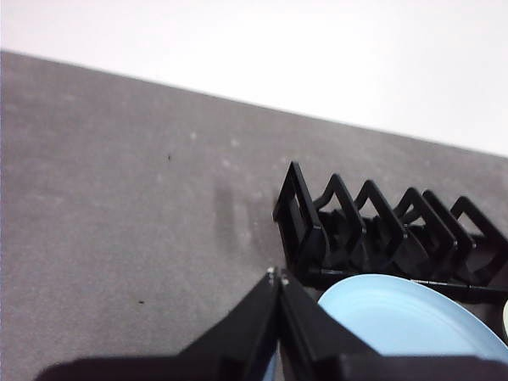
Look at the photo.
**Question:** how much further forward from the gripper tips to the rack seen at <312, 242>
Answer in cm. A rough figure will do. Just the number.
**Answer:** 20

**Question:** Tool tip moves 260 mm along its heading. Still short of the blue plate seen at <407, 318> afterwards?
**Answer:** no

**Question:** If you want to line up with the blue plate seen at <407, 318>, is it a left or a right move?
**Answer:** right

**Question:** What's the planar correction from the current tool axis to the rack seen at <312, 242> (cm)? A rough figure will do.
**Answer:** right: 3; down: 8

